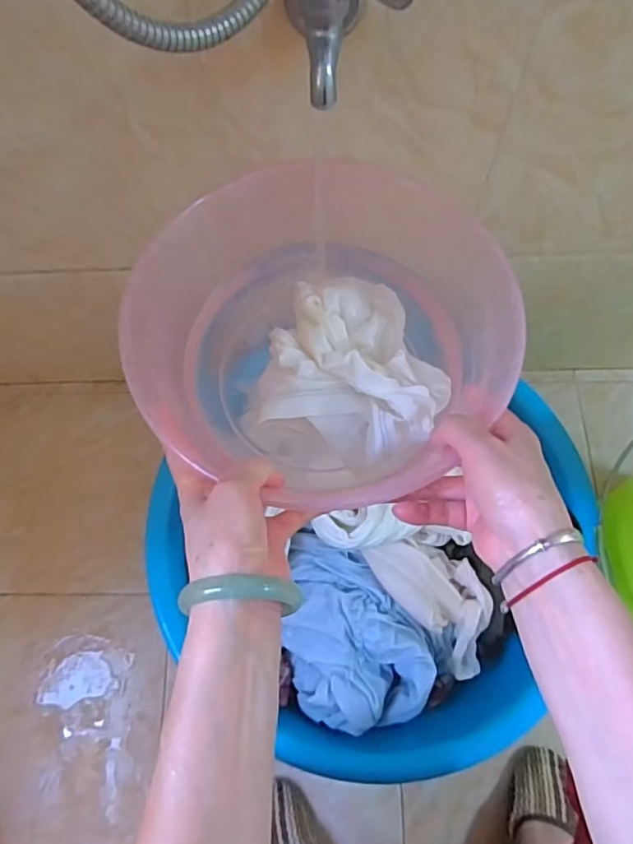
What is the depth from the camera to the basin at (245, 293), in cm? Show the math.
Edges: (119, 336), (526, 336)
True span parallel to the image plane ≈ 33.2 cm
Span in pixels = 526 − 119 = 407 px
Focal length ≈ 570 px
Depth = focal length × true span ÷ span in pixels = 570 × 33.2 ÷ 407 = 46.5 cm
